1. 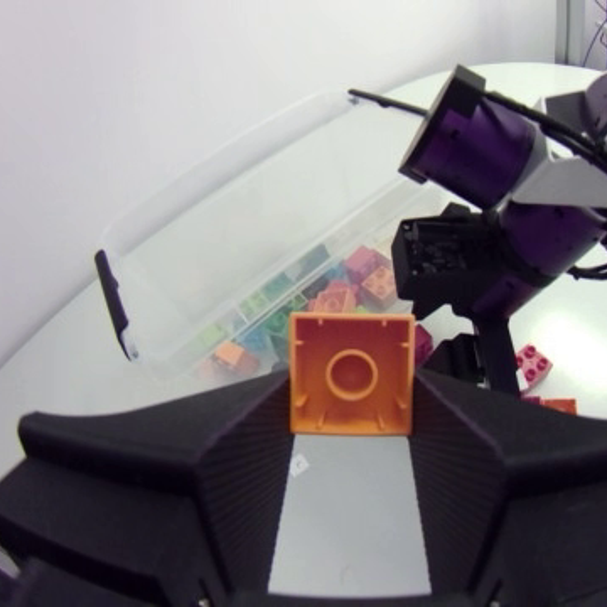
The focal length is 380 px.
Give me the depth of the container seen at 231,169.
About 13.5 in
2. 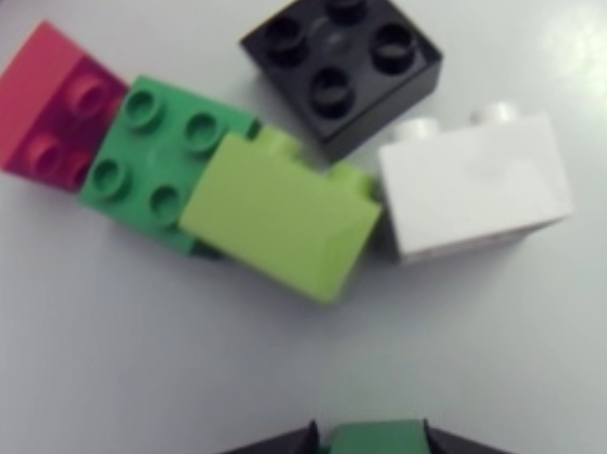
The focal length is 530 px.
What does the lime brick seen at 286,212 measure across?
About 0.8 in
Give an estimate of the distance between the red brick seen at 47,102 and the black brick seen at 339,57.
About 2.5 in
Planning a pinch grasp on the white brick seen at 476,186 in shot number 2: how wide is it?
About 0.8 in
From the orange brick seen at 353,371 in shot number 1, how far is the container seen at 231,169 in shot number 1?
About 11.7 in
